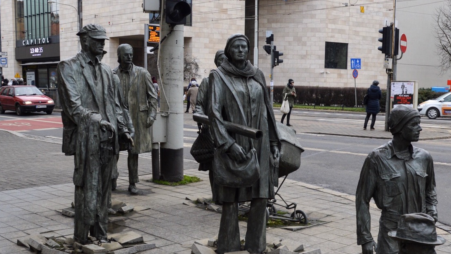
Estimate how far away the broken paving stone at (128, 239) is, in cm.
595.7
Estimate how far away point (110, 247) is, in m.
5.73
